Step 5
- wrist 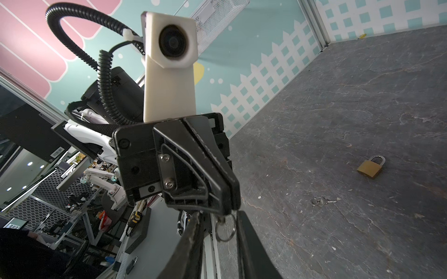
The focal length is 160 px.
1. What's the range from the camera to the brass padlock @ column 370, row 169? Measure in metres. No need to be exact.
0.26
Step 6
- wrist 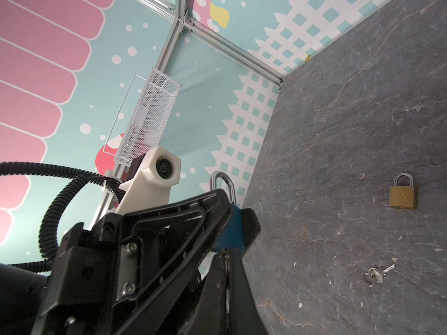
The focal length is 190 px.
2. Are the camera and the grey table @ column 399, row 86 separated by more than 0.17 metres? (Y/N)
Y.
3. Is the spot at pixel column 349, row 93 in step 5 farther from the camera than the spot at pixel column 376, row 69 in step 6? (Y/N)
Y.
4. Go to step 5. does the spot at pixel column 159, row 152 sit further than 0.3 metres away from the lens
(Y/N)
N.
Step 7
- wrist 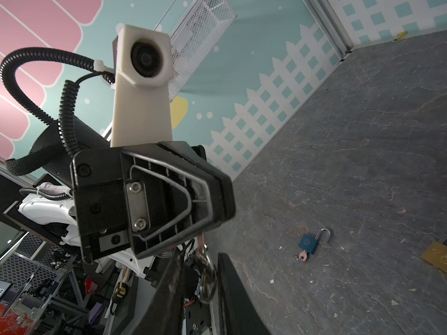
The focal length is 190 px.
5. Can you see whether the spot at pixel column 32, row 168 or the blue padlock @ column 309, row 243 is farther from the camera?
blue padlock @ column 309, row 243
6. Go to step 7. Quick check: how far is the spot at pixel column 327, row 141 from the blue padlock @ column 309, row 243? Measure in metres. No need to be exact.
0.23
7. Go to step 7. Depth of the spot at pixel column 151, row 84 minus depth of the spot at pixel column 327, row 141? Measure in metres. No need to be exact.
-0.35
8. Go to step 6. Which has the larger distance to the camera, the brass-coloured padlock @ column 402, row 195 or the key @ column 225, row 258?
brass-coloured padlock
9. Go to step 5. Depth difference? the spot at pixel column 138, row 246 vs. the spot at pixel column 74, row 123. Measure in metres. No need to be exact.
0.30
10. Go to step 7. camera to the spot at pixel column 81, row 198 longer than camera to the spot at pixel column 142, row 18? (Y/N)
N.
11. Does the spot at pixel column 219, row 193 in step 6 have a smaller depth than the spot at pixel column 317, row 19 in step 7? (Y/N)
Y.
